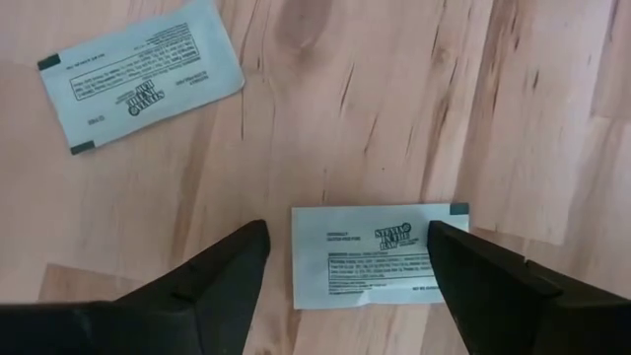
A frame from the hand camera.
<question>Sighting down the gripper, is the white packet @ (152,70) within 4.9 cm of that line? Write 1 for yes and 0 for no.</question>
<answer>0</answer>
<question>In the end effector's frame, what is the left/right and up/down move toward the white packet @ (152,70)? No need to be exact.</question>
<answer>left by 7 cm; up by 5 cm</answer>
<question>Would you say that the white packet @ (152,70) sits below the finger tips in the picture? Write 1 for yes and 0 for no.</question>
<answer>0</answer>
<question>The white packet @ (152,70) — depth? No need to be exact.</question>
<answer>10 cm</answer>
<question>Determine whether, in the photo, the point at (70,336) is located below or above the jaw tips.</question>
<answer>below</answer>
